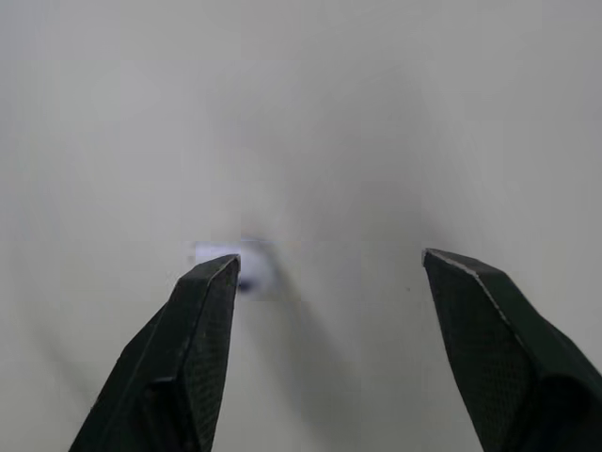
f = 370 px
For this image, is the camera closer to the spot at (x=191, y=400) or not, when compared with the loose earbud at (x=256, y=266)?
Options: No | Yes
Yes
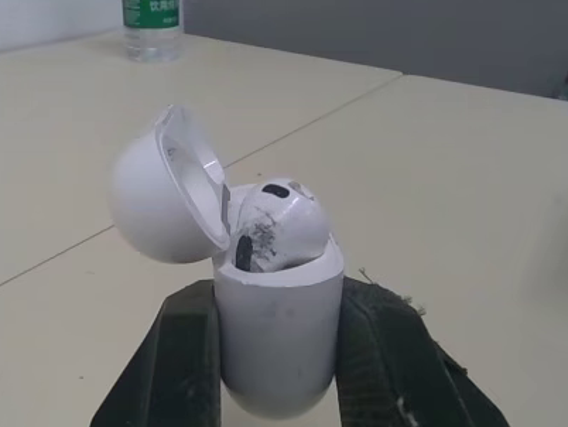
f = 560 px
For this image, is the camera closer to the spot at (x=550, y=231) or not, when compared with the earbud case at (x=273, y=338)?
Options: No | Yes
No
